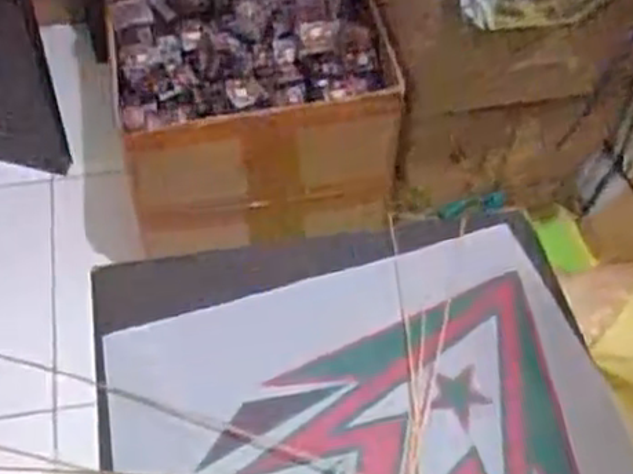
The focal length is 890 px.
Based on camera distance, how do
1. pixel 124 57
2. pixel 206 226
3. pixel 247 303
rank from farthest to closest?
pixel 206 226, pixel 124 57, pixel 247 303

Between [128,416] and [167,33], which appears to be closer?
[128,416]

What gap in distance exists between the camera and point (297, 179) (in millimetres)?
1425

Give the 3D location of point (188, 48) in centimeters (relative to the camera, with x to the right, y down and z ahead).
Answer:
(-21.3, -31.0, 142.3)

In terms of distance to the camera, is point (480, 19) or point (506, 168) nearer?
point (480, 19)

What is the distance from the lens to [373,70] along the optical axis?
52.90 inches

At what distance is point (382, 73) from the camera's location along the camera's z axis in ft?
4.391

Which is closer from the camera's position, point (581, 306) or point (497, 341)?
point (497, 341)

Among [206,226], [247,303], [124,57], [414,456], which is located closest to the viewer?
[414,456]

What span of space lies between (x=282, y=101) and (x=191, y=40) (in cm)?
20.9

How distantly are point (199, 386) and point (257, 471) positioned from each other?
0.273ft

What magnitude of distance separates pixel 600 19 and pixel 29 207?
114.5 cm

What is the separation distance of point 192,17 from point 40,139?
546 mm

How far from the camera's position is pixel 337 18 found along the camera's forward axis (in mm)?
1371

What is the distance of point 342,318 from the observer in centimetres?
75.2

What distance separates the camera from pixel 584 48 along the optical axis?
1.295m

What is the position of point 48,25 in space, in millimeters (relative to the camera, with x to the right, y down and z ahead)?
(-674, -532, 2144)

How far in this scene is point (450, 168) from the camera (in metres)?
1.554

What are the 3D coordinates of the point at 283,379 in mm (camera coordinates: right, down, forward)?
(-29, 113, 719)

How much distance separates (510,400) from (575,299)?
3.148 feet

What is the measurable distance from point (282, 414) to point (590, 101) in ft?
3.002

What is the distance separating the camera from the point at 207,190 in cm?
142.3

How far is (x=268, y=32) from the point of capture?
141.8cm
